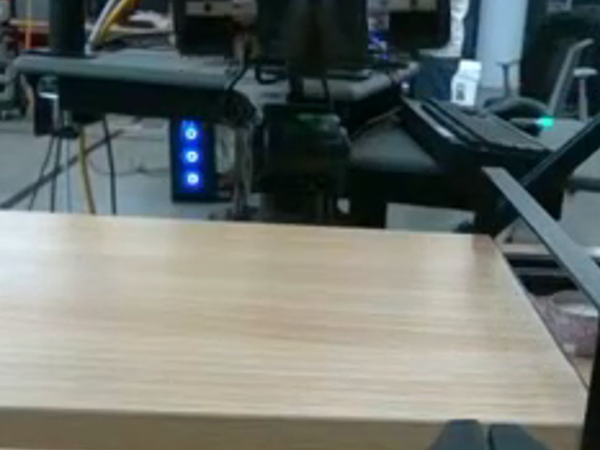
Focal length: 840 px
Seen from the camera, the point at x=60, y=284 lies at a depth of 302 millimeters.
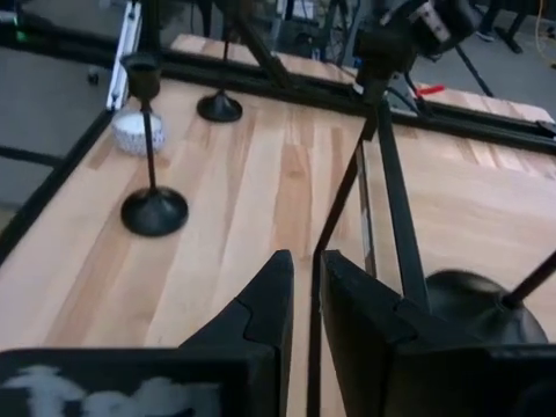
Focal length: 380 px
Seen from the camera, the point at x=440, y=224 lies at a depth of 240 millimeters.
